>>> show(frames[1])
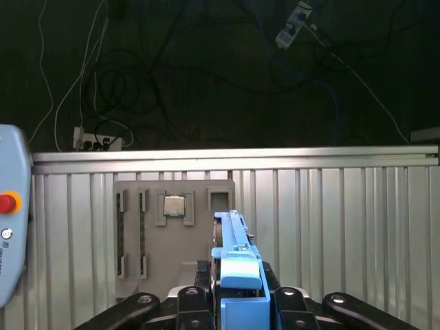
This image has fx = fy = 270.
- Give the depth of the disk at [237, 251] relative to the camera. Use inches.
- roughly 5.5 inches
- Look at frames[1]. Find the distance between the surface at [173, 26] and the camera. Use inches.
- roughly 50.8 inches
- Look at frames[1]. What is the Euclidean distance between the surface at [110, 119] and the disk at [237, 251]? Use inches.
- roughly 51.1 inches
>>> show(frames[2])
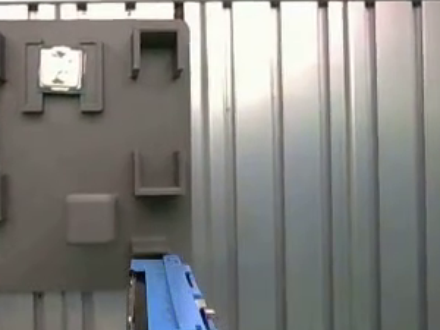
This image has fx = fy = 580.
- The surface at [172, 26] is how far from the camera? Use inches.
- roughly 17.1 inches
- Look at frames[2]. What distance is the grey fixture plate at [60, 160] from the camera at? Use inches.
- roughly 17.8 inches
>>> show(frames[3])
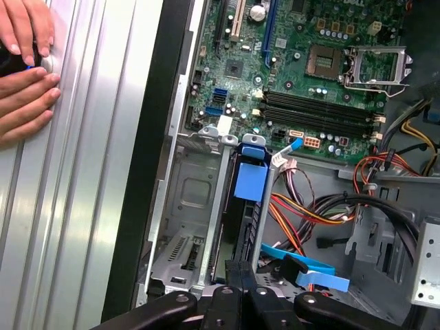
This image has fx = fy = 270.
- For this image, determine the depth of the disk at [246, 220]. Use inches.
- roughly 8.1 inches
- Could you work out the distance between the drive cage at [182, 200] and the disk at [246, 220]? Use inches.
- roughly 6.5 inches
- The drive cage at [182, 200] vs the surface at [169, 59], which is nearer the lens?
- the surface at [169, 59]
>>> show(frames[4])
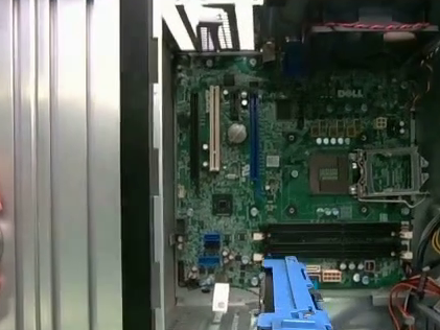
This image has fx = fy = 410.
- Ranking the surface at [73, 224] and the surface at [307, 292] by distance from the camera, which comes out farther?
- the surface at [73, 224]
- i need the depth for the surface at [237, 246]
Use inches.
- roughly 16.5 inches
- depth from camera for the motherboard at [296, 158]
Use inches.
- roughly 16.5 inches
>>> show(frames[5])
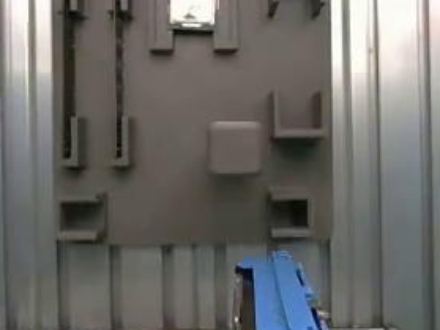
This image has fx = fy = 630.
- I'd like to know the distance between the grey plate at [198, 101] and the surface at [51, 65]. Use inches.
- roughly 4.5 inches
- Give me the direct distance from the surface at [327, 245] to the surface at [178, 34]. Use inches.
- roughly 7.7 inches
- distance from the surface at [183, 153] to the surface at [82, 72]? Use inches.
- roughly 3.8 inches
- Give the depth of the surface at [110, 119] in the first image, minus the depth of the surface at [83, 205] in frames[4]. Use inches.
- 32.8 inches
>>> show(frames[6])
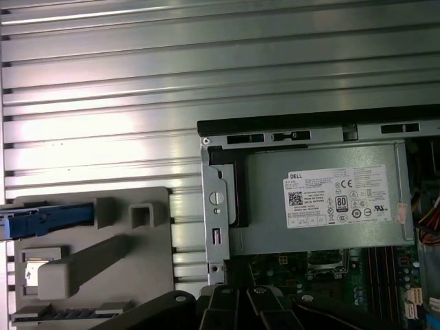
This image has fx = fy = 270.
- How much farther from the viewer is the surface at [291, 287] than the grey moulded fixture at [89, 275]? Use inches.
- roughly 2.7 inches
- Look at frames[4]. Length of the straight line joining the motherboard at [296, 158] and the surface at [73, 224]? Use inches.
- roughly 9.8 inches
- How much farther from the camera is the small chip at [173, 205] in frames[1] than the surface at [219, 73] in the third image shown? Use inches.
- 4.4 inches
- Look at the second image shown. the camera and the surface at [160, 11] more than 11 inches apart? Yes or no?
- yes
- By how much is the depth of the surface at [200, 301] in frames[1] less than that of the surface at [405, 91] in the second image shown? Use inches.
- 15.9 inches
